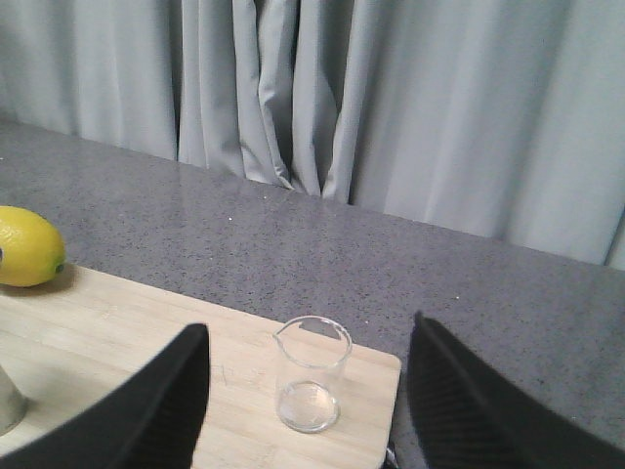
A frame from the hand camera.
Query: Which is at a greater distance from the camera, pixel (x=68, y=264) or pixel (x=540, y=254)? Answer in a sentence.
Result: As for pixel (x=68, y=264) and pixel (x=540, y=254), the farther away is pixel (x=540, y=254).
Query: Please verify whether the lens is less than 50 centimetres from pixel (x=571, y=252). Return a boolean.
Result: False
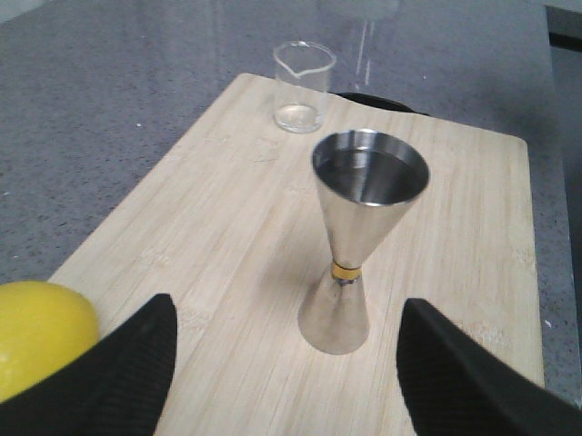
Query: Which is at a greater distance from the camera, the jigger seen at (x=360, y=237) or pixel (x=566, y=270)? Answer in a sentence.
Result: As for the jigger seen at (x=360, y=237) and pixel (x=566, y=270), the farther away is pixel (x=566, y=270).
Query: Please verify whether the lens is less than 5 centimetres from pixel (x=167, y=335). Return a boolean.
Result: False
